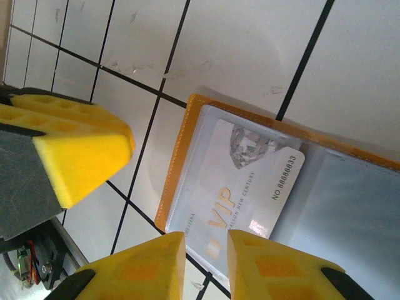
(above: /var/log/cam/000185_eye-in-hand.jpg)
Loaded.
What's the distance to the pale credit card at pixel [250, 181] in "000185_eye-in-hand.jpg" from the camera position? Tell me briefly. Estimated at 14.0 cm.
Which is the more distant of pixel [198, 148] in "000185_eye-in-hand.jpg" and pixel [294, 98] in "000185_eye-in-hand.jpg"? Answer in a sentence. Pixel [198, 148] in "000185_eye-in-hand.jpg" sits farther back.
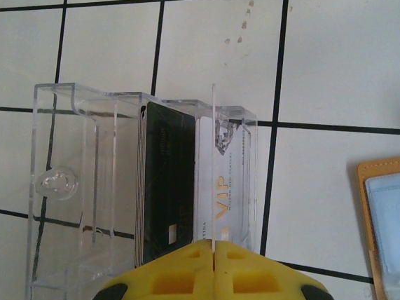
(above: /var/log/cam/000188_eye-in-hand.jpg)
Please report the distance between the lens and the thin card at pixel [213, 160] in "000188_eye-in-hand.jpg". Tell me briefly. Somewhere near 17.0 cm.
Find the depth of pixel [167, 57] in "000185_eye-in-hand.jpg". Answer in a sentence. I'd estimate 19.3 cm.
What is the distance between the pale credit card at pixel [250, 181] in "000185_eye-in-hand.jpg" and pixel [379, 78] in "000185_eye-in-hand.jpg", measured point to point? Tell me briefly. Just about 7.9 cm.
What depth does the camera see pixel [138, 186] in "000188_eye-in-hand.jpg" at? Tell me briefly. About 14.3 cm.
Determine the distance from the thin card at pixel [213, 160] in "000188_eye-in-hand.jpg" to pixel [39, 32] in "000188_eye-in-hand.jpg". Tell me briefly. roughly 22.4 cm
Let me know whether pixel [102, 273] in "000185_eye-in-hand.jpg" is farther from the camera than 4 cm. yes
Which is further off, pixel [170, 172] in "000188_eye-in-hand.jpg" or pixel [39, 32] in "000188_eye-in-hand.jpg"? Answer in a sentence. The more distant is pixel [39, 32] in "000188_eye-in-hand.jpg".
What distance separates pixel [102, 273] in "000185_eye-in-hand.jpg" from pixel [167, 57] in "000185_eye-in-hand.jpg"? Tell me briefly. Looks like 16.8 cm.
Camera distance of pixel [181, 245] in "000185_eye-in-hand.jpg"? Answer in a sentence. The depth is 8.1 cm.
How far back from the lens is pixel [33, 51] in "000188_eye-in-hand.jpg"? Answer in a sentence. It's about 26.9 cm away.
